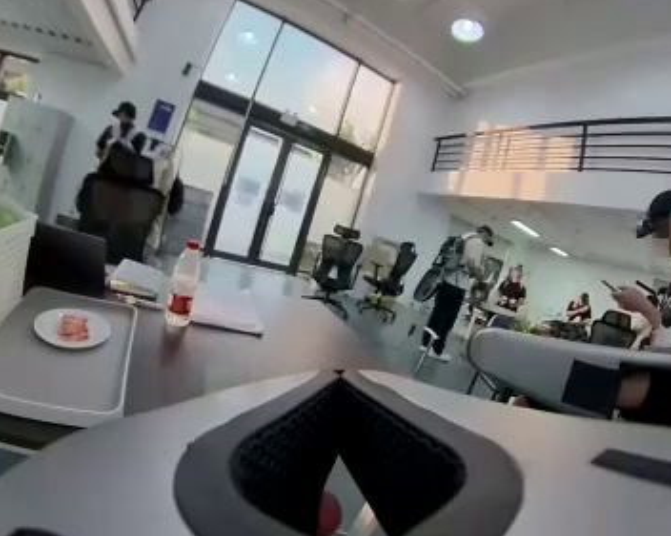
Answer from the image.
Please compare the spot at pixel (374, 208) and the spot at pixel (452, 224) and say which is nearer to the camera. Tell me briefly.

That's the spot at pixel (374, 208).

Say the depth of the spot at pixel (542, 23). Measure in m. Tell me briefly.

Looks like 3.19 m.

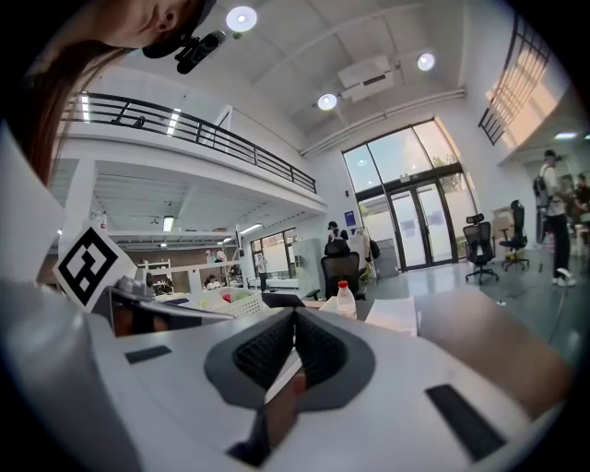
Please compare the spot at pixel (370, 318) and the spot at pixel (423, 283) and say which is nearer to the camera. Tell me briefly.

That's the spot at pixel (370, 318).

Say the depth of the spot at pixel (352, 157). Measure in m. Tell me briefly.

Looks like 4.09 m.

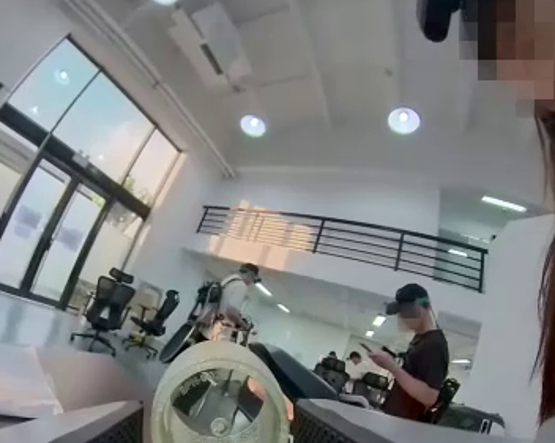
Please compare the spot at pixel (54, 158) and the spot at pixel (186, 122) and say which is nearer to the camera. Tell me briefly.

That's the spot at pixel (54, 158).

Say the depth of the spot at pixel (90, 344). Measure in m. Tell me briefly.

Looks like 2.04 m.

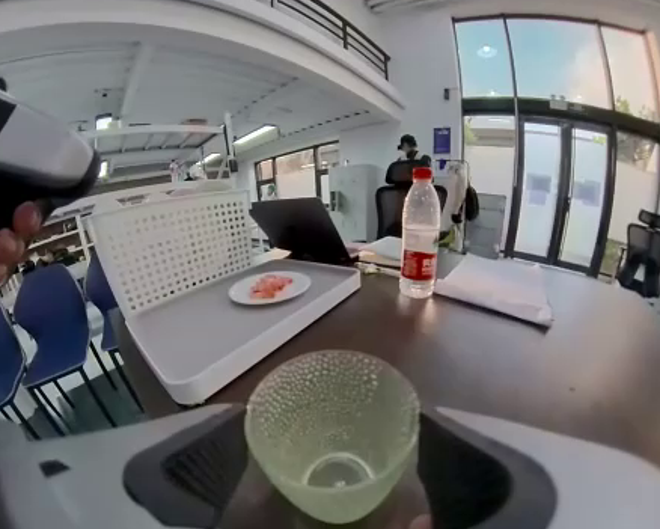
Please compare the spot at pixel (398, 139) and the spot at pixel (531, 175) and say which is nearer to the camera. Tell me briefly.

That's the spot at pixel (531, 175).

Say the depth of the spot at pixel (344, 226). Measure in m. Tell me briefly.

Looks like 4.40 m.

